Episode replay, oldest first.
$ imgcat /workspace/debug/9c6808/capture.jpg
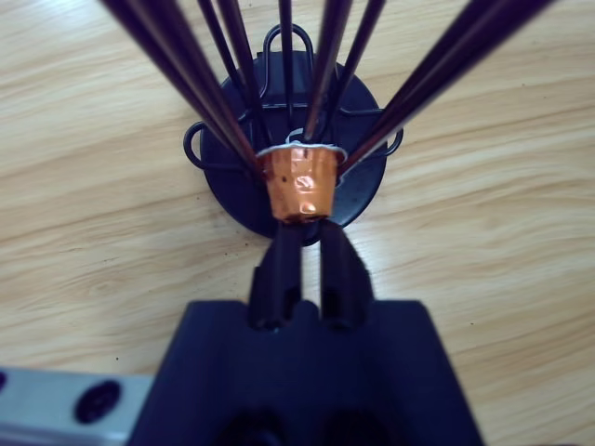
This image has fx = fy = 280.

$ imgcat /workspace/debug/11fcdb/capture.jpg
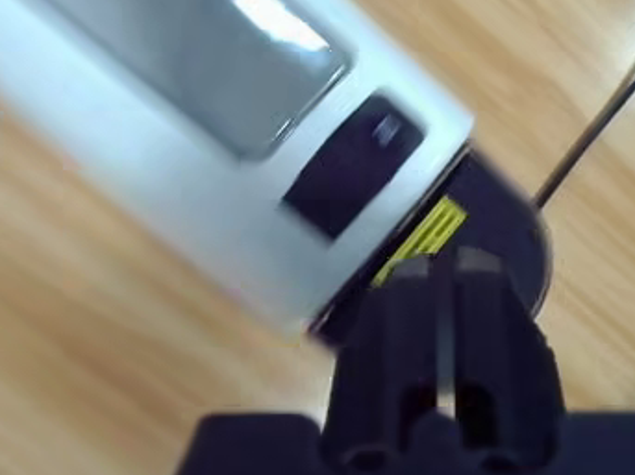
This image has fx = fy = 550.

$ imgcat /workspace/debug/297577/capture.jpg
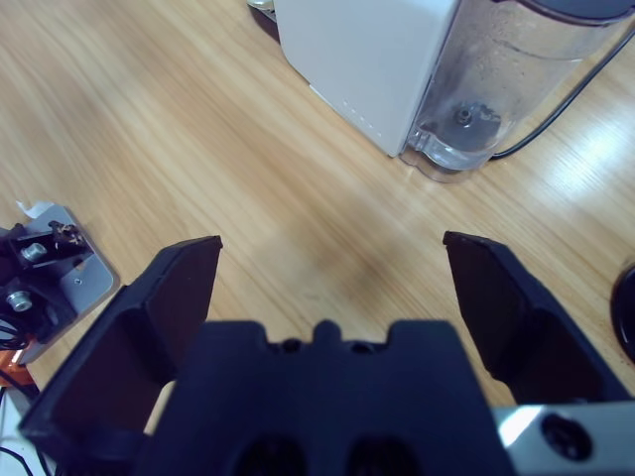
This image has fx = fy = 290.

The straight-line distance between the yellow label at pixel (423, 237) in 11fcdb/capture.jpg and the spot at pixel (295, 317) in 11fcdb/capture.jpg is 65 mm.
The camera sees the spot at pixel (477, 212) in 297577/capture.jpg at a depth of 281 mm.
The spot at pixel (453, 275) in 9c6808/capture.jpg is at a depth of 185 mm.
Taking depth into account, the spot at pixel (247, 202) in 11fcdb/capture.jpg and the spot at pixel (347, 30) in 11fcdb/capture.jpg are 61 mm apart.
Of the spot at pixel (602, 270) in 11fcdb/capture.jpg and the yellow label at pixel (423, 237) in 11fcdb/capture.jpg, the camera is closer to the yellow label at pixel (423, 237) in 11fcdb/capture.jpg.
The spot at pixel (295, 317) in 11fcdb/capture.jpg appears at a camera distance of 183 mm.
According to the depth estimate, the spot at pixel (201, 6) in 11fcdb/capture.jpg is 170 mm from the camera.
